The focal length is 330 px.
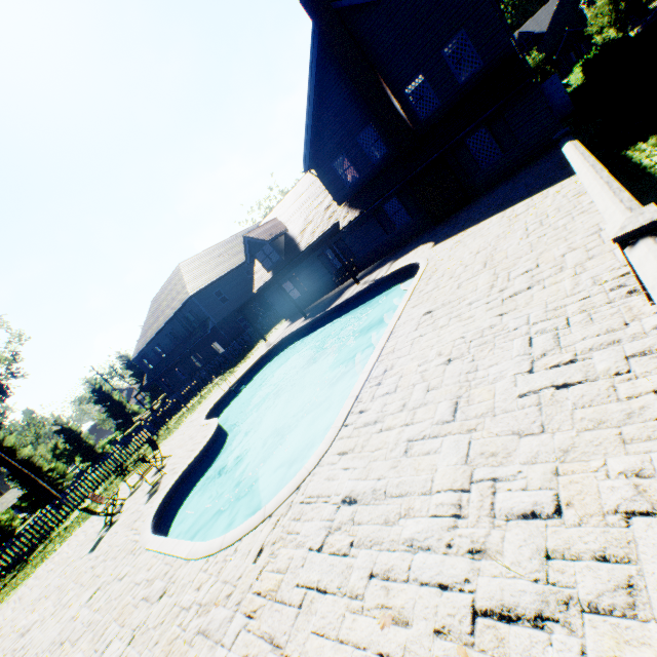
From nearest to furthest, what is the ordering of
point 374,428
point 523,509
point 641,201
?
1. point 523,509
2. point 374,428
3. point 641,201

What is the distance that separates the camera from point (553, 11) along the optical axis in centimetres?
5206

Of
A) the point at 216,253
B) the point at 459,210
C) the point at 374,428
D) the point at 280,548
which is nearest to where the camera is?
the point at 280,548

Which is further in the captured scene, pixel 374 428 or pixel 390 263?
pixel 390 263

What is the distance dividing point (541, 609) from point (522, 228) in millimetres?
8532

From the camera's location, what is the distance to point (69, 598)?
831 cm

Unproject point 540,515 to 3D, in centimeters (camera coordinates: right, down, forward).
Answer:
(177, 157, 274)

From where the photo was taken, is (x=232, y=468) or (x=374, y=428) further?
(x=232, y=468)

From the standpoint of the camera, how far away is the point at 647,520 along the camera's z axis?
89.6 inches

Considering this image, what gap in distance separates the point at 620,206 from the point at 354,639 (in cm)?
577

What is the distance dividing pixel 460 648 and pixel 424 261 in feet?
37.7

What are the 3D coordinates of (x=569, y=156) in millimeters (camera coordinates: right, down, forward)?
(5885, -4204, 8031)

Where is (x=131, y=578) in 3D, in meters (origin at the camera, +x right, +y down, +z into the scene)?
(-4.13, 5.25, 6.90)

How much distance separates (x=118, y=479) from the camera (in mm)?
17859

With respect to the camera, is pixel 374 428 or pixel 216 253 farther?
pixel 216 253

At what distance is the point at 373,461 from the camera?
15.7ft

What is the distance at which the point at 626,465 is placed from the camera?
8.63 ft

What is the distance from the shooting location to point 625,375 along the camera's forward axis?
3270 mm

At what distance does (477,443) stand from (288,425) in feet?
40.7

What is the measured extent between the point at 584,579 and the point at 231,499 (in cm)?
1162

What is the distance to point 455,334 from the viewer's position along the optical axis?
20.6 ft

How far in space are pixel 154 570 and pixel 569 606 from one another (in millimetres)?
7293

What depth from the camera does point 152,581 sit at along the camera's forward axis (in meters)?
6.21
